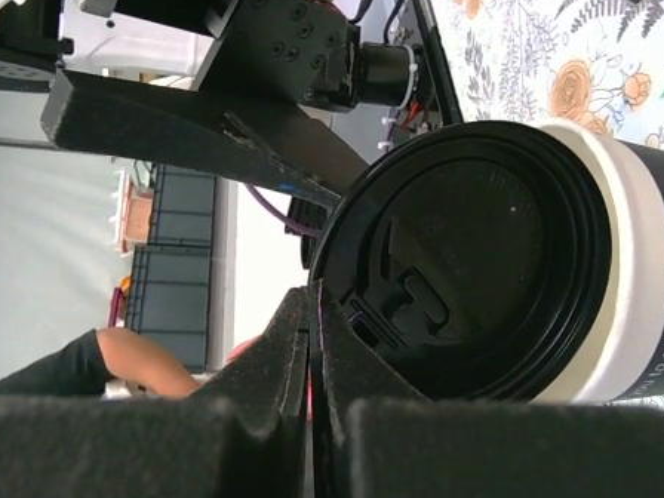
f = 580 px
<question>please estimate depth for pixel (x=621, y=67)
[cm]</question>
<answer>30.2</answer>
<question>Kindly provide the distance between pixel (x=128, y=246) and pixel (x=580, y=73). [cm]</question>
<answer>259.2</answer>
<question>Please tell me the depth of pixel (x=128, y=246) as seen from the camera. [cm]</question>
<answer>268.4</answer>
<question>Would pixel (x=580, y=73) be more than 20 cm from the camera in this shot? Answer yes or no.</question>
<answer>yes</answer>
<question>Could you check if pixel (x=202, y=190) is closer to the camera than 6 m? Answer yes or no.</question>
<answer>yes</answer>
